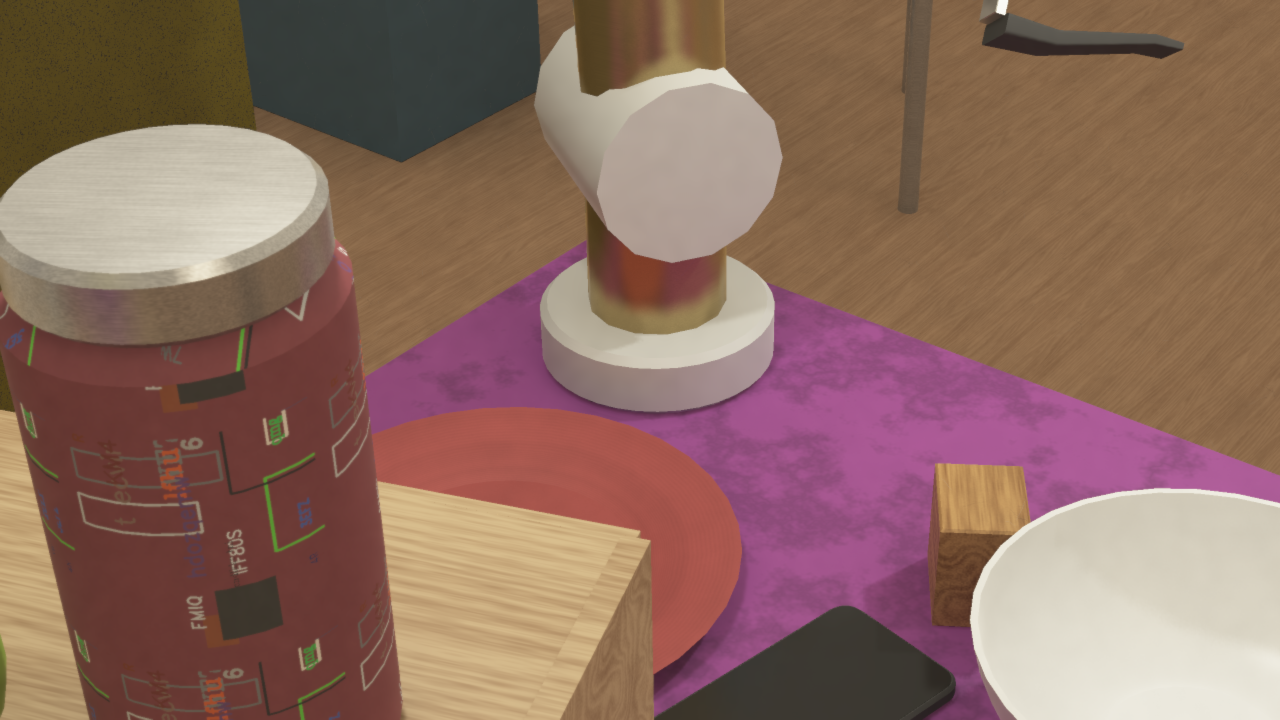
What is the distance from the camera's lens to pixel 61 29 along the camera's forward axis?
1.223 metres

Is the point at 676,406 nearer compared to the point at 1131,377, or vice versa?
the point at 676,406

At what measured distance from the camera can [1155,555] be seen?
834 mm

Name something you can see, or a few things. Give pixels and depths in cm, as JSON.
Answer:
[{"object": "jar", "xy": [199, 428], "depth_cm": 33.2}]

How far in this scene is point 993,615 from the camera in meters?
0.787

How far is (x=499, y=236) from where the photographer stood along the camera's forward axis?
2564mm

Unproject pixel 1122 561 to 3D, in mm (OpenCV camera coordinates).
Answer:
(212, 89, 833)

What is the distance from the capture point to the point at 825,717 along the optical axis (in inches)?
31.40

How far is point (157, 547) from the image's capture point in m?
0.345

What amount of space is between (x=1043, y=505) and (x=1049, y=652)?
5.23 inches

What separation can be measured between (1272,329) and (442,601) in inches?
81.05

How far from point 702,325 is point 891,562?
182mm

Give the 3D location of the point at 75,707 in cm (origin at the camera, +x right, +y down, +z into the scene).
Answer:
(-12.6, 7.8, 42.4)

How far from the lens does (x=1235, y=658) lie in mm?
821

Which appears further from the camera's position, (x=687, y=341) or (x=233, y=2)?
(x=233, y=2)

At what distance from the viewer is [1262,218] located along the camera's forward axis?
256.8 centimetres

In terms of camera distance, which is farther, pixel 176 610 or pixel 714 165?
pixel 714 165

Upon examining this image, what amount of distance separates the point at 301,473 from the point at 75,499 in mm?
41
